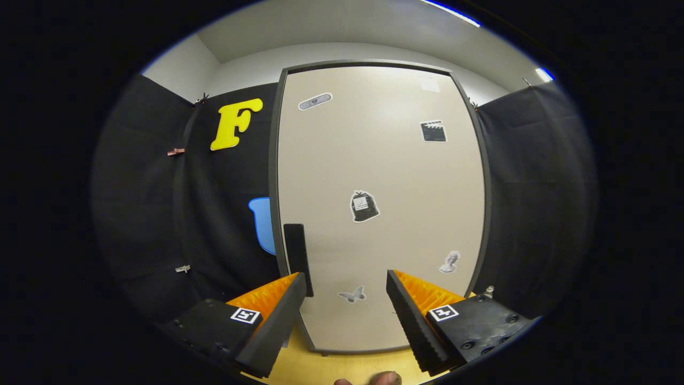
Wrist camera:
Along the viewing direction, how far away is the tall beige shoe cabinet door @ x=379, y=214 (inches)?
Its depth is about 9.2 inches.
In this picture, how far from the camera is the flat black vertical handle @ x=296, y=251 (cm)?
Approximately 23.5 centimeters.
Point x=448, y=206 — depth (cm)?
Its depth is about 23.1 centimeters.
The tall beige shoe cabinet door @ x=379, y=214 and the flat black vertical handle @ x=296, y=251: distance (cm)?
About 13.6 centimeters.
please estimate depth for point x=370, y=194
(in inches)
Depth: 9.2 inches.
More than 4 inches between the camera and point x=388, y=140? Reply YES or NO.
YES
